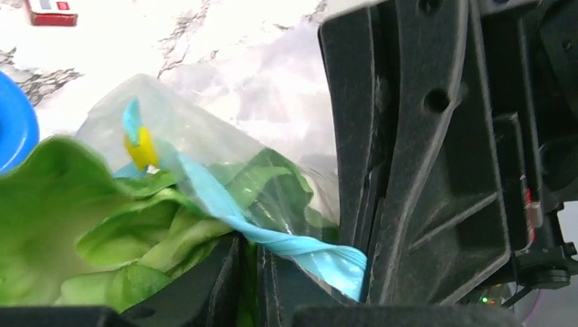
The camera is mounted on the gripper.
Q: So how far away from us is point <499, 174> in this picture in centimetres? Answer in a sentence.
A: Looking through the camera, point <499, 174> is about 14.0 centimeters away.
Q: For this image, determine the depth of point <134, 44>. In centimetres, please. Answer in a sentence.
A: From the viewpoint of this photo, point <134, 44> is 40.5 centimeters away.
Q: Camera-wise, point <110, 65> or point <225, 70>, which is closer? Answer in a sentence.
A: Of point <110, 65> and point <225, 70>, the shallower in depth is point <110, 65>.
